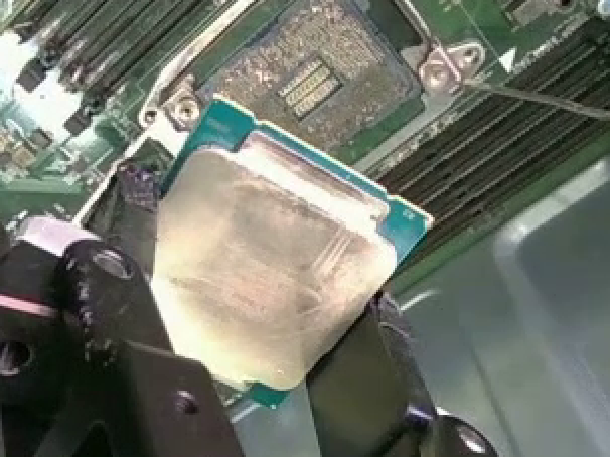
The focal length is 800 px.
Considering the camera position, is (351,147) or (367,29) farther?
(351,147)

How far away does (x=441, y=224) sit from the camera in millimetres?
312

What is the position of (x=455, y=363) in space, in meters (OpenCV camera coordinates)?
(0.051, 0.047, 0.281)

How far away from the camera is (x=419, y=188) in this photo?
0.30m

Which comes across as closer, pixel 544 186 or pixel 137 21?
pixel 137 21

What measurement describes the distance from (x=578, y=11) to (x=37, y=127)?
184 mm

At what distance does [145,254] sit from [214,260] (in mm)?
20

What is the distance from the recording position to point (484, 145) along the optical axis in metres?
0.30

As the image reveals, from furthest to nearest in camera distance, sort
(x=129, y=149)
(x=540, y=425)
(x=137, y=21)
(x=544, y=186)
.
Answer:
(x=544, y=186), (x=129, y=149), (x=137, y=21), (x=540, y=425)

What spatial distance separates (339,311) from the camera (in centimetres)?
14.8

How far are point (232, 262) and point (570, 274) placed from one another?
0.17 meters

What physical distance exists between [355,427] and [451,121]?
0.18m

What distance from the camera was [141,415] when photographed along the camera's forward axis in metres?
0.08

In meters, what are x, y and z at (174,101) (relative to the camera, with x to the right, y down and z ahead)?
(-0.044, -0.042, 0.272)

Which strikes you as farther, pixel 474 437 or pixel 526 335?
pixel 526 335

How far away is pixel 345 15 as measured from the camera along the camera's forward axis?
0.27 meters

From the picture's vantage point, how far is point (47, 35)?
0.26 m

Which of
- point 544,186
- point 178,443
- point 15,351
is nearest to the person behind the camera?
point 178,443

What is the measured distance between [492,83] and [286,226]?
6.65 inches

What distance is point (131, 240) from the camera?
12.4 centimetres

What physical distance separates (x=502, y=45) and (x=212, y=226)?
175 millimetres

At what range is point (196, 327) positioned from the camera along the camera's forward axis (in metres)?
0.15

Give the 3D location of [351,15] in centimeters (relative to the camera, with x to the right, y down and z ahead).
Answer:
(1.4, -6.8, 27.0)
